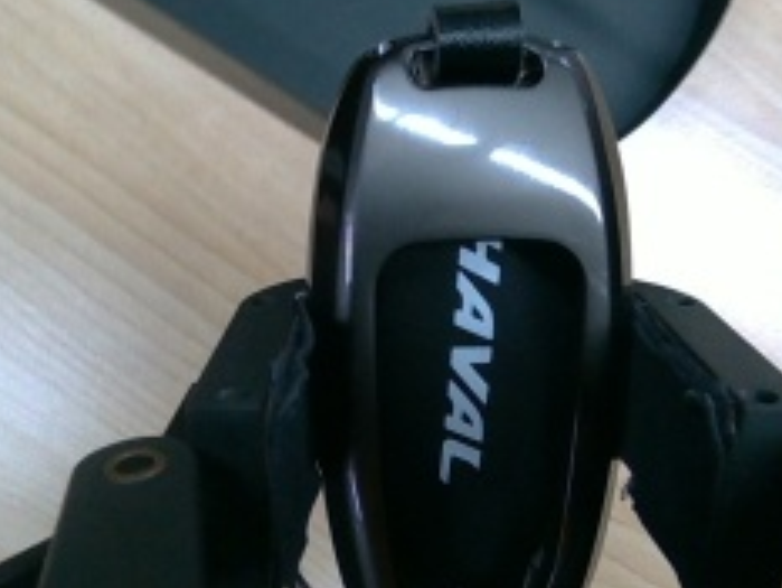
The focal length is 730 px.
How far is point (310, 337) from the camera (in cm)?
9.0
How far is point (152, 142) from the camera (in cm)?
26.1
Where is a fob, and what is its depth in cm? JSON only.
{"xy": [468, 257], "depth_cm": 8.9}
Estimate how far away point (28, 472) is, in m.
0.271
